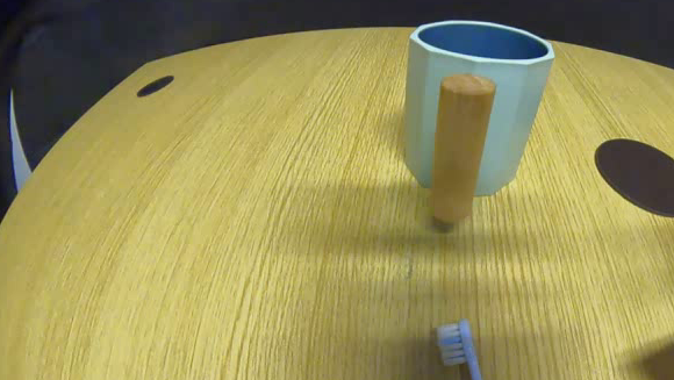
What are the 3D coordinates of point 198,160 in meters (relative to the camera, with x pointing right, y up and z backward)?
(-0.107, 0.029, -0.268)

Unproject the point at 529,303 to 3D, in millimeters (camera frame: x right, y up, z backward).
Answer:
(82, -56, -138)

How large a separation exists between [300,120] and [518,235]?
0.611ft

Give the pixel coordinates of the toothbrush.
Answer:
[463, 352]

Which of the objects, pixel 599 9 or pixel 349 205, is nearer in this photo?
pixel 349 205

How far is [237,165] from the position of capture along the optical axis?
251 mm

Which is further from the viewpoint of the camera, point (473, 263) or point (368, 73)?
point (368, 73)

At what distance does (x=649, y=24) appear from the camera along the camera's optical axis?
30.7 cm

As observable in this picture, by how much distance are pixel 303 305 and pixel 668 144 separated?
30.0 cm

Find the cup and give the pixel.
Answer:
[477, 101]

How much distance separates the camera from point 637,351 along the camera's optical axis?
0.106 m

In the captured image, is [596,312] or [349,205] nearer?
[596,312]

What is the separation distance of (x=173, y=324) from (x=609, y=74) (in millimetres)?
450

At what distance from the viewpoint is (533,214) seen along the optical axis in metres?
0.175

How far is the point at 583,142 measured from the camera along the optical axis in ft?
0.724

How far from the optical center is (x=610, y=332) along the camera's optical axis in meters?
0.117

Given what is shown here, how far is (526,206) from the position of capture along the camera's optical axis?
0.181m

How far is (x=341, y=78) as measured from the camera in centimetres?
32.9

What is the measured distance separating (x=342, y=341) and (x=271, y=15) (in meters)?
0.459
